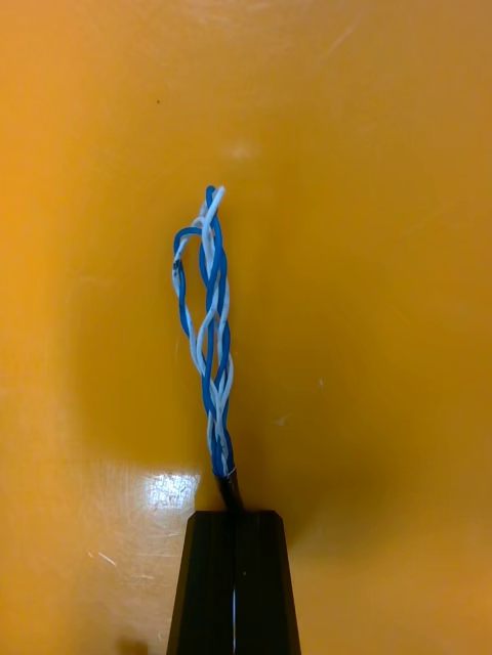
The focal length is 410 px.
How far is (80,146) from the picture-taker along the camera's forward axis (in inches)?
3.18

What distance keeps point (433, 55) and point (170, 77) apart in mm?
47

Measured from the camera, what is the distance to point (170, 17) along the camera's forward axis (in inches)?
2.86

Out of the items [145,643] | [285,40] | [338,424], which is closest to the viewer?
[285,40]

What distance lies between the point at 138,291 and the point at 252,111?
0.140 ft

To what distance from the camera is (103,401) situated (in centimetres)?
9.7

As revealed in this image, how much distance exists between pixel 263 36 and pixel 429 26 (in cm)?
2.9

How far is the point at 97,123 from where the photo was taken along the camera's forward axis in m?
0.079

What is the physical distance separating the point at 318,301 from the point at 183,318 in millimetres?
29

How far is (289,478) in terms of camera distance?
0.322 ft

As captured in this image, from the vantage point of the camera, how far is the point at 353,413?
0.301ft

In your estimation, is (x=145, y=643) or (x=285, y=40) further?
(x=145, y=643)

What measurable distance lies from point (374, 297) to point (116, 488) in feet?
0.260

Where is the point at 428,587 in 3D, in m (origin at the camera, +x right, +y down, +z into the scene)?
(0.050, 0.068, 0.104)

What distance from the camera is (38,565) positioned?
0.374ft

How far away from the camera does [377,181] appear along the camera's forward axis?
0.077 metres

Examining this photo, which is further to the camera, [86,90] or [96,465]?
[96,465]

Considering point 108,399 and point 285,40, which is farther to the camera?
point 108,399

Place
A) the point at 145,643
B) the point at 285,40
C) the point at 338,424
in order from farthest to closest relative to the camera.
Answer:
the point at 145,643, the point at 338,424, the point at 285,40

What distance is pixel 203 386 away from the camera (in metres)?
0.093

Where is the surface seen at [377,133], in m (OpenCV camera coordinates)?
(0.026, -0.036, 0.075)

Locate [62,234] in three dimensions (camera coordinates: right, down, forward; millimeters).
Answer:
(-38, -20, 86)

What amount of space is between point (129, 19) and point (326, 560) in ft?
0.421
